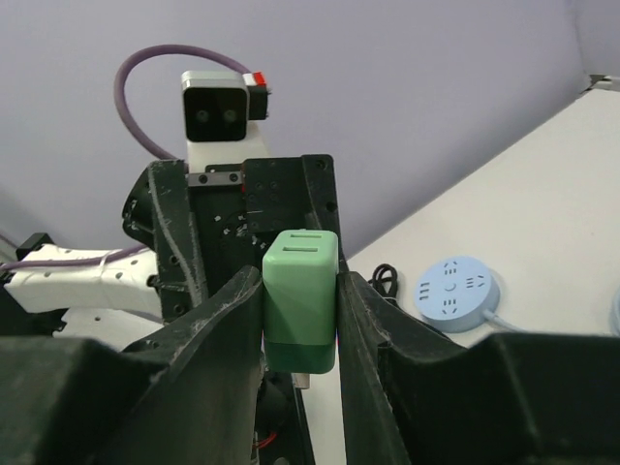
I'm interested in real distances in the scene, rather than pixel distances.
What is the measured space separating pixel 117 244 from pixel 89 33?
0.346 m

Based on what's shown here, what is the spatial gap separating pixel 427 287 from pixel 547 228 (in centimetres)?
18.3

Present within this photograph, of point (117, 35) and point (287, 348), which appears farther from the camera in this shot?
point (117, 35)

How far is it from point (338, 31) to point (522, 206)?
397 millimetres

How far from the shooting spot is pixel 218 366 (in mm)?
75

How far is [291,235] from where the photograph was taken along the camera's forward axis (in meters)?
0.152

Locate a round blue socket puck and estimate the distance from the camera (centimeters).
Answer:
(457, 289), 50.0 centimeters

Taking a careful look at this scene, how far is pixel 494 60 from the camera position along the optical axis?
668mm

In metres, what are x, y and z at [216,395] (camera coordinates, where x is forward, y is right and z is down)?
(0.074, -0.018, 0.032)

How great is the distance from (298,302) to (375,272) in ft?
1.707

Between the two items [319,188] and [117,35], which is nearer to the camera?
[319,188]

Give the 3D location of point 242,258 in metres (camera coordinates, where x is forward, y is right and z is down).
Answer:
(0.238, -0.041, 0.018)

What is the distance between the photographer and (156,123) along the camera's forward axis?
2.004 ft

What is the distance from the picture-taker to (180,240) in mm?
200

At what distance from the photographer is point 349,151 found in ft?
2.289

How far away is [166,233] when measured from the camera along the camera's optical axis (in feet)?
0.666

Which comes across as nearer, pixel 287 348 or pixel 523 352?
pixel 523 352

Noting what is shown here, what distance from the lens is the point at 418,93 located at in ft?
2.202
